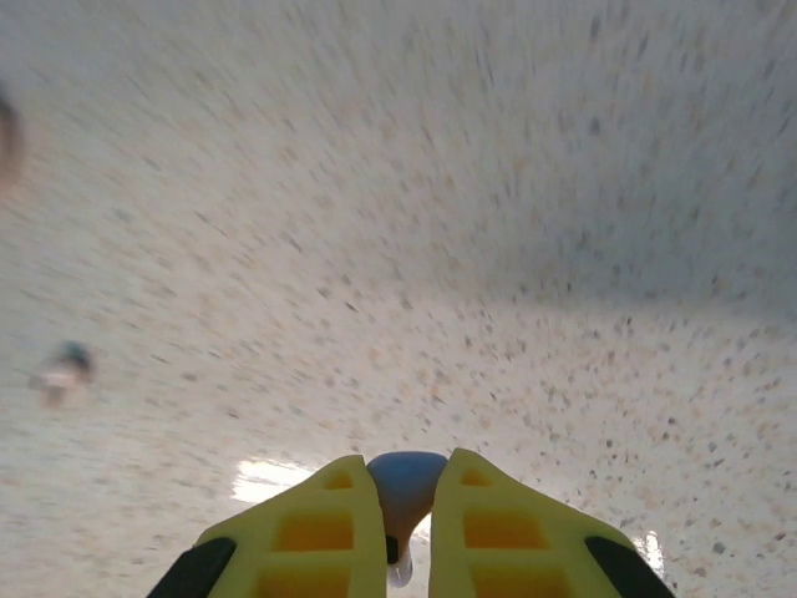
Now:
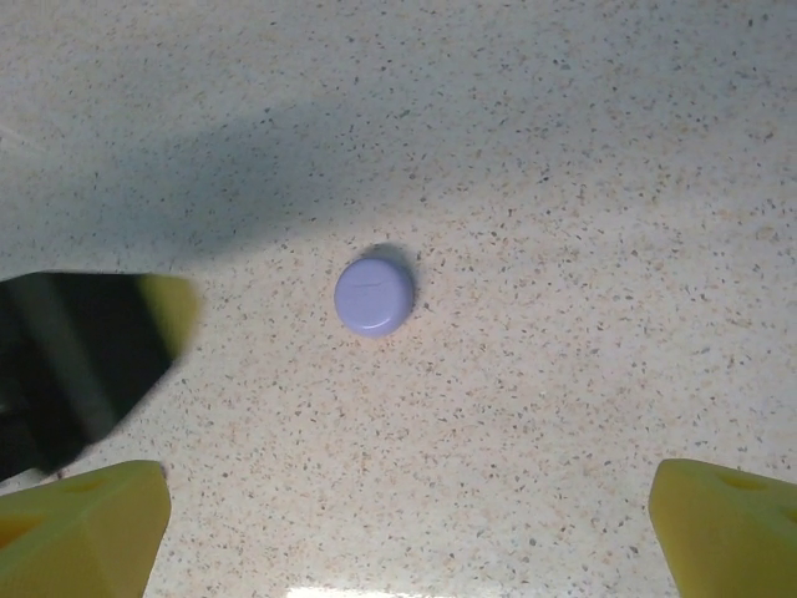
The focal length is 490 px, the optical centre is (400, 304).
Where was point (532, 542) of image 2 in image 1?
[720, 549]
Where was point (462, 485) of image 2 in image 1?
[611, 445]
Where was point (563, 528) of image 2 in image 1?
[783, 537]
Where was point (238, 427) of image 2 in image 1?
[216, 304]
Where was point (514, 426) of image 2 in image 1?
[728, 361]
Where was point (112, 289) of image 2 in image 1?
moved
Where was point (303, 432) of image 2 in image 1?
[331, 326]
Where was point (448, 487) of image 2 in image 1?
[585, 445]
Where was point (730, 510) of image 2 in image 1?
on the gripper
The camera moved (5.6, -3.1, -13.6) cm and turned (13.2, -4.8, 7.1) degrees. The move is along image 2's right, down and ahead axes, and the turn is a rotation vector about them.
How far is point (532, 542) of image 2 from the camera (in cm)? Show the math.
In image 1: (720, 549)
Lens distortion: small
Without the rotation = (720, 549) rotated by (-13.2, 4.8, -7.1) degrees = (884, 679)
Disparity in x = 884 - 532 = 352 px
Pixels from centre = 884 - 400 = 484 px
Depth = (focal length · move right - pixels from centre · move ahead) / disparity = (490 · 5.6 - 484 · (-13.6)) / 352 = (2744 - (-6582.4)) / 352 = 9326.4 / 352 = 26.5 cm
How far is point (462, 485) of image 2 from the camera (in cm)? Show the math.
In image 1: (611, 445)
Lens distortion: small
Without the rotation = (611, 445) rotated by (-13.2, 4.8, -7.1) degrees = (711, 553)
Disparity in x = 711 - 462 = 249 px
Pixels from centre = 711 - 400 = 311 px
Depth = (focal length · move right - pixels from centre · move ahead) / disparity = (490 · 5.6 - 311 · (-13.6)) / 249 = (2744 - (-4229.6)) / 249 = 6973.6 / 249 = 28.0 cm
